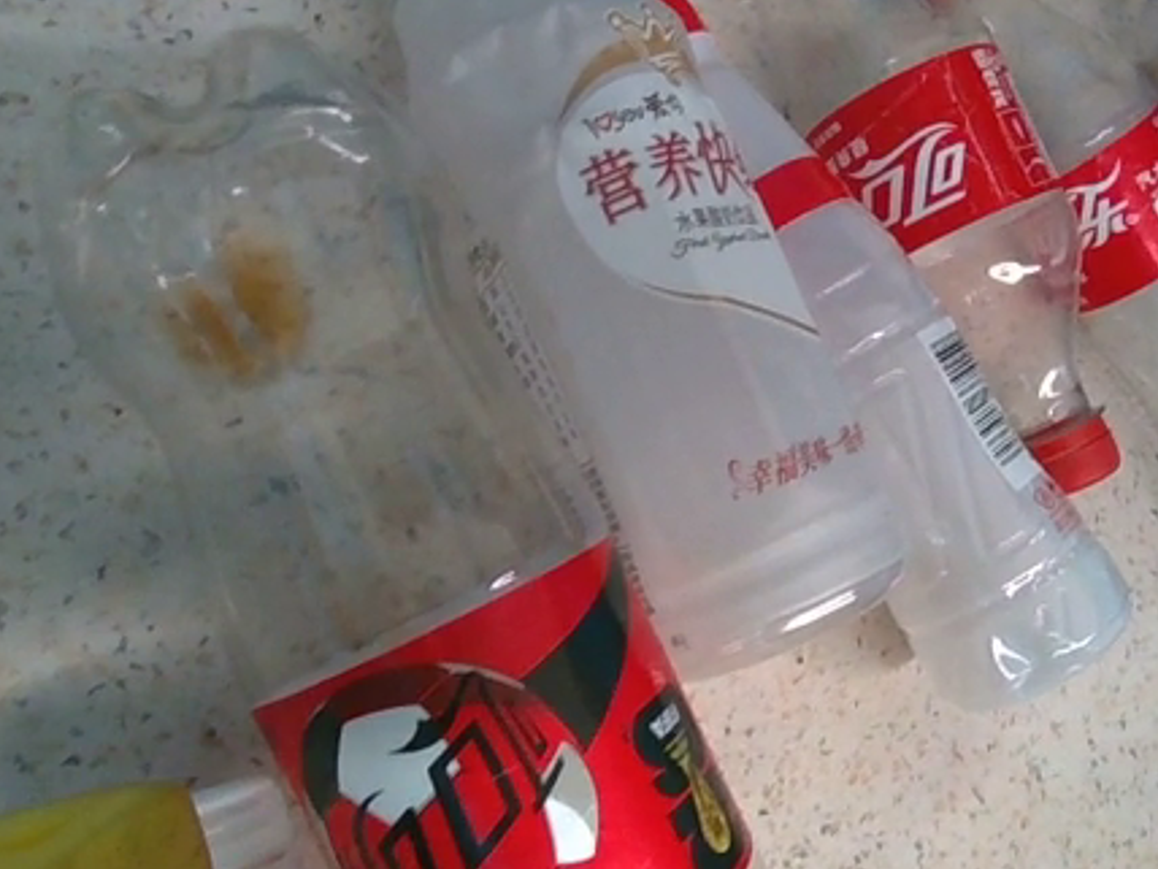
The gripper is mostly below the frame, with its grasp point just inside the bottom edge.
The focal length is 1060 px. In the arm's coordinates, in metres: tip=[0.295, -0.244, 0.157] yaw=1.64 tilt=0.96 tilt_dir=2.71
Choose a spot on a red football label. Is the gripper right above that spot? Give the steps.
Red football label: at (507, 816)
Going straight down, the gripper lands at: (405, 832)
Offset right in the picture: about 0.013 m
Offset up in the picture: about 0.002 m
Picture right, in the arm's axes = (cos(yaw), sin(yaw)) = (cos(1.64), sin(1.64)) = (-0.069, 0.998)
Picture up, in the arm's axes = (-sin(yaw), cos(yaw)) = (-0.998, -0.069)
Move = offset right * picture right + offset up * picture up = 0.013 * (-0.069, 0.998) + 0.002 * (-0.998, -0.069) = (-0.003, 0.013) m
Goal = tip + move = (0.295, -0.244) + (-0.003, 0.013) = (0.292, -0.231) m
Distance to move = sqrt((-0.003)^2 + 0.013^2) = 0.013 m
Lined up (within 0.02 m)? 0.013 < 0.02, so yes
